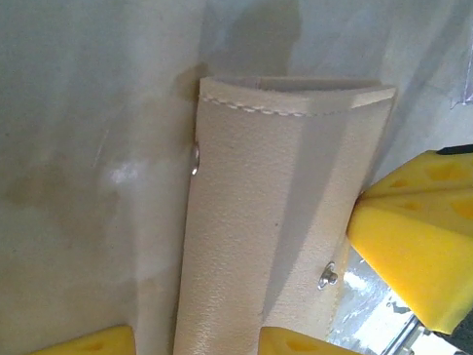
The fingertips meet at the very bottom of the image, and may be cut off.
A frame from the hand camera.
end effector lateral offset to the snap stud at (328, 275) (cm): 4.1 right
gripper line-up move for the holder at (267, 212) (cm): 1.5 right; 3.6 up
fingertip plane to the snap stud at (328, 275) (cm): 2.9
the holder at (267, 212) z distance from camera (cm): 7.9
